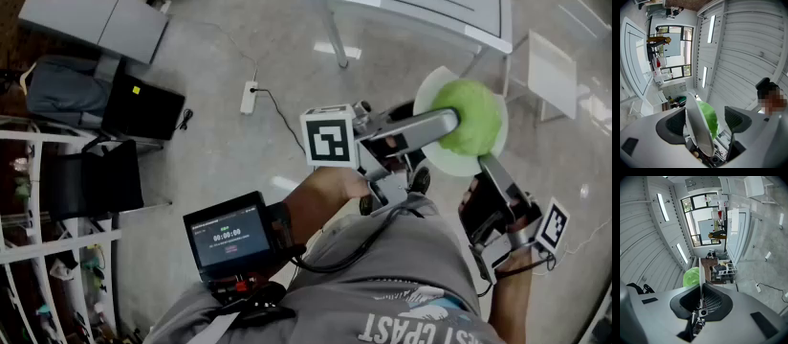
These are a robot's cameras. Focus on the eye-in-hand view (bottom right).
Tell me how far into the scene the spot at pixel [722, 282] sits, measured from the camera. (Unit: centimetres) About 282 cm.
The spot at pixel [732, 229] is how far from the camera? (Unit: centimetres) About 64 cm.
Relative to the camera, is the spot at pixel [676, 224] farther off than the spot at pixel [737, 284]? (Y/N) Y.
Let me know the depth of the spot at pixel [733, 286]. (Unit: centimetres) About 195 cm.
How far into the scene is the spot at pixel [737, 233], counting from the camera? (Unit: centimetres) About 56 cm.
